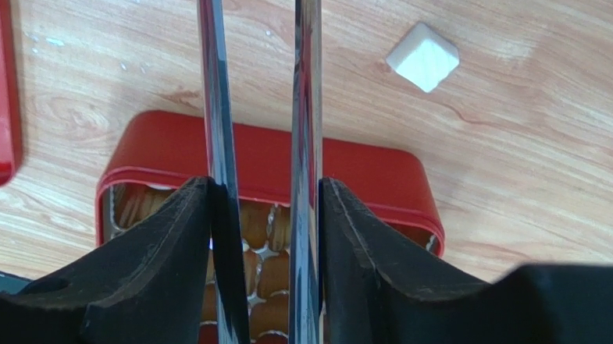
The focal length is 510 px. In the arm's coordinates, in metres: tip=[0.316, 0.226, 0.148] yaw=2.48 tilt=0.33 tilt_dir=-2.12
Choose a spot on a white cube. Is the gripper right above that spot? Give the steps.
White cube: at (423, 59)
Spot straight below the gripper: (273, 29)
Gap right in the image: about 0.074 m
Gap up in the image: about -0.009 m
Image right, in the arm's axes = (cos(yaw), sin(yaw)) = (cos(2.48), sin(2.48)) = (-0.789, 0.614)
Image up, in the arm's axes = (-sin(yaw), cos(yaw)) = (-0.614, -0.789)
Move = gap right * image right + gap up * image up = 0.074 * (-0.789, 0.614) + (-0.009) * (-0.614, -0.789) = (-0.053, 0.053) m
Target = tip + move = (0.316, 0.226) + (-0.053, 0.053) = (0.263, 0.279) m
Length of the move = sqrt((-0.053)^2 + 0.053^2) = 0.075 m
Lined up (within 0.02 m)? 0.075 >= 0.02, so no
